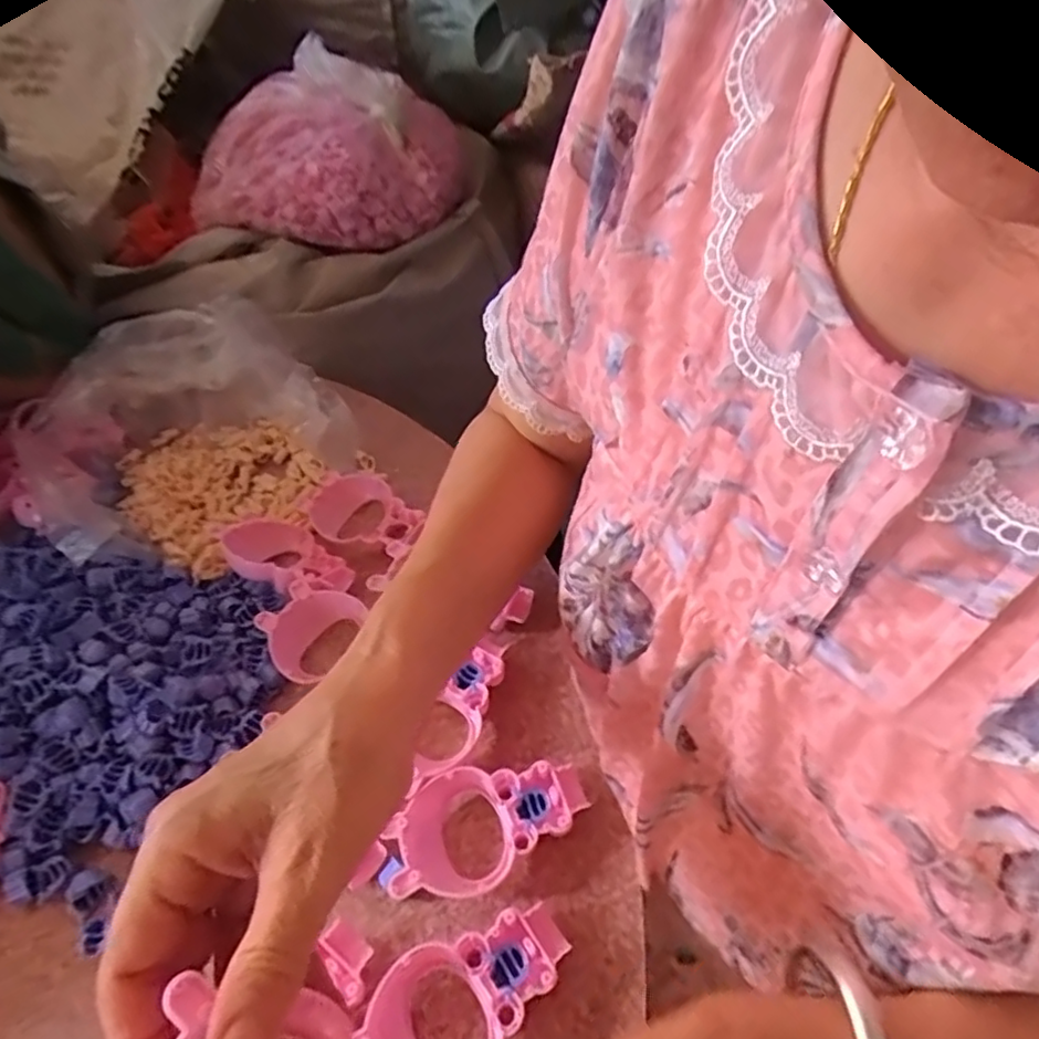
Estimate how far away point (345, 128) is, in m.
0.672
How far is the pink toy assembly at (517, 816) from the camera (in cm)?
34.6
